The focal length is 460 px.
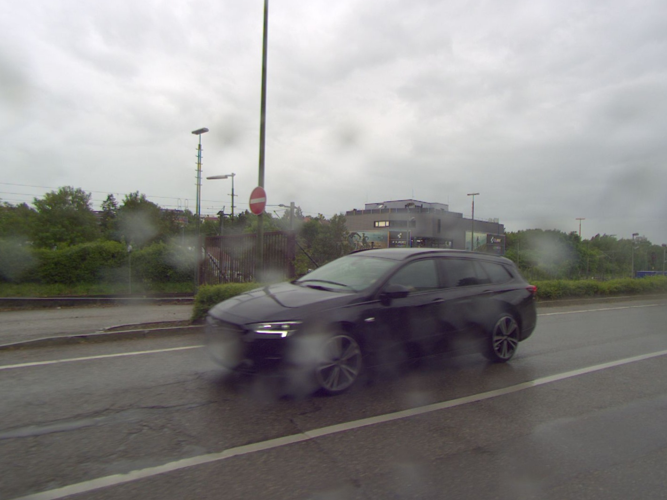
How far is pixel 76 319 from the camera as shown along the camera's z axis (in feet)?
30.1

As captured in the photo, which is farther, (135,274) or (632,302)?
(135,274)

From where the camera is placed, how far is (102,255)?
152 ft

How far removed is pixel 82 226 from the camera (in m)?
50.5

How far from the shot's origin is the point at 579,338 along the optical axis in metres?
7.78

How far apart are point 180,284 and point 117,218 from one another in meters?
11.8

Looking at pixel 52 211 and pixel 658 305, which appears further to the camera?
pixel 52 211

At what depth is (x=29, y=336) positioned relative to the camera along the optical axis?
6522 mm

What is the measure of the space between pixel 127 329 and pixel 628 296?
14.6 meters

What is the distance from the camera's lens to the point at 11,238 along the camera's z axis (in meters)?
41.6

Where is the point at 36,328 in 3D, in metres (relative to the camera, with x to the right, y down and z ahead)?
(-5.12, 1.30, 7.80)

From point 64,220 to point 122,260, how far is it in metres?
8.27

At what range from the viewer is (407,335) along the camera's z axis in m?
5.41

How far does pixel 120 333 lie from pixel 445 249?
11638mm

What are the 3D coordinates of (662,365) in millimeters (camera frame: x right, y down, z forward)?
(4420, 1495, 6372)

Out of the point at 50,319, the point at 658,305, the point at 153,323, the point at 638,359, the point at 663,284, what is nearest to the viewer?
the point at 638,359

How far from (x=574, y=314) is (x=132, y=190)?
55211mm

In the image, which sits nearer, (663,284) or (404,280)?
(404,280)

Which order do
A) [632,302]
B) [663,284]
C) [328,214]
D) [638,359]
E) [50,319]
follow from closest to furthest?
1. [638,359]
2. [50,319]
3. [632,302]
4. [663,284]
5. [328,214]

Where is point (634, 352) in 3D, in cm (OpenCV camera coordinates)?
(438, 144, 688)

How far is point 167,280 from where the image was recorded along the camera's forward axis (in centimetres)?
5043

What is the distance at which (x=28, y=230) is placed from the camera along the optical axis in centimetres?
4761

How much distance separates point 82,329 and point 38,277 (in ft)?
140
